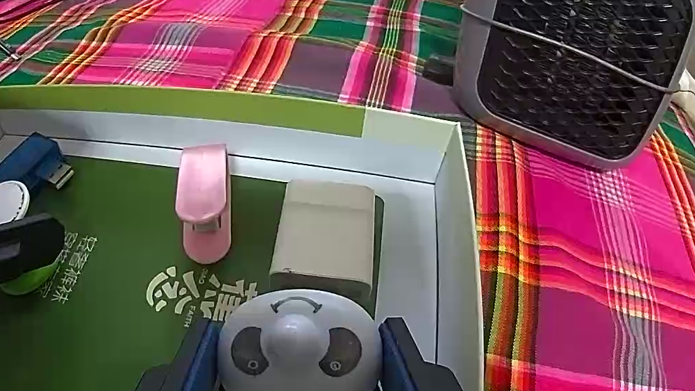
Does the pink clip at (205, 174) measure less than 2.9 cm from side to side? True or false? True
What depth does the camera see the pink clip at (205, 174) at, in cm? The pink clip at (205, 174) sits about 15.0 cm away.
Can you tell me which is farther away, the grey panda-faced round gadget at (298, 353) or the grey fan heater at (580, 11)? Farther: the grey fan heater
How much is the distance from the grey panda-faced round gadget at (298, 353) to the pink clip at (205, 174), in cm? Around 7.6 cm, point to point.
